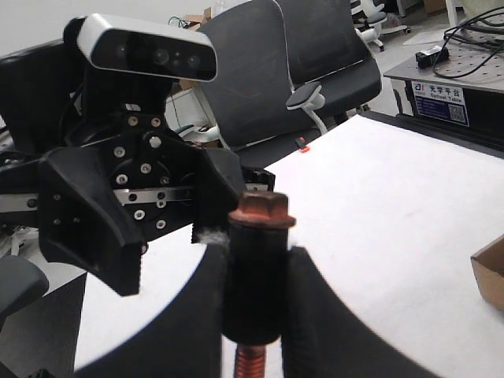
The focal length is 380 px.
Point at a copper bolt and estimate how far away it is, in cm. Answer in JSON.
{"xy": [261, 209], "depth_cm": 10.3}
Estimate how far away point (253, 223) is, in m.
0.100
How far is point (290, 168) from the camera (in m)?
0.727
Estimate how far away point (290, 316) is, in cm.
8.7
